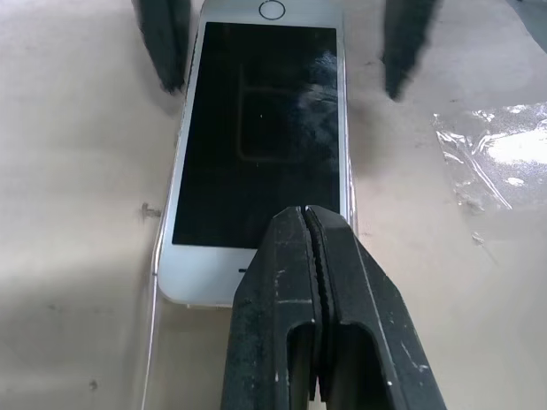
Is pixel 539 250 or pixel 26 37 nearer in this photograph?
pixel 539 250

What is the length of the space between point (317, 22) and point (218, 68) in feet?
0.14

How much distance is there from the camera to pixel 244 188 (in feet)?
0.35

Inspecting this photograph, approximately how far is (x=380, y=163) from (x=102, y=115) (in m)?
0.10

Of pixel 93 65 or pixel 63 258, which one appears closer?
pixel 63 258

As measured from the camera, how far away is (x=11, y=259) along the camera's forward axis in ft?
0.32

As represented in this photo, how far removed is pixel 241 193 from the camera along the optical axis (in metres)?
0.10

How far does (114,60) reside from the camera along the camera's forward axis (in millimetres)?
134

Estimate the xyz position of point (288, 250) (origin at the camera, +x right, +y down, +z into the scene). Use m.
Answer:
(0.003, 0.009, 0.069)

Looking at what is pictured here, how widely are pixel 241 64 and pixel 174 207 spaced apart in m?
0.06

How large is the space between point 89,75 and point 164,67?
1.58 inches

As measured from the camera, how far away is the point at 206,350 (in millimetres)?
89

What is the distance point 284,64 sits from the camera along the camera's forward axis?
122 millimetres

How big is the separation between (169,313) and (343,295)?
0.173 ft

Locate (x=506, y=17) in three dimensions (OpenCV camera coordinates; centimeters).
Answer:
(10.3, -8.3, 15.2)

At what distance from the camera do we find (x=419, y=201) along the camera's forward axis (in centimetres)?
11.0

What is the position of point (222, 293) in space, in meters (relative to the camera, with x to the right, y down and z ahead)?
(-0.013, 0.023, 0.091)

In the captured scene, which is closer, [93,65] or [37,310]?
[37,310]

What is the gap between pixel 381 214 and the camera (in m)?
0.11

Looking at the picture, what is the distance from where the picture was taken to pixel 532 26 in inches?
5.89

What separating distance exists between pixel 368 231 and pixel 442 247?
0.02 meters
